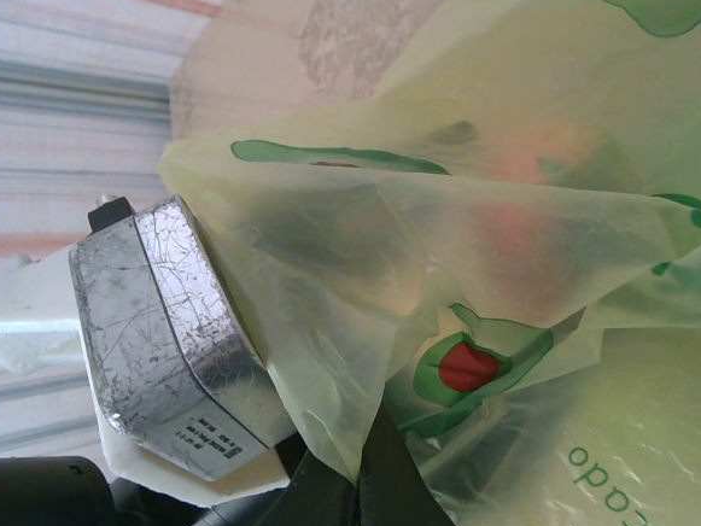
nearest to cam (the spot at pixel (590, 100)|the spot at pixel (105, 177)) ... spot at pixel (590, 100)
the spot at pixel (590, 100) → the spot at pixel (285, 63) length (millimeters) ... 358
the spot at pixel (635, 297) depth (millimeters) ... 167
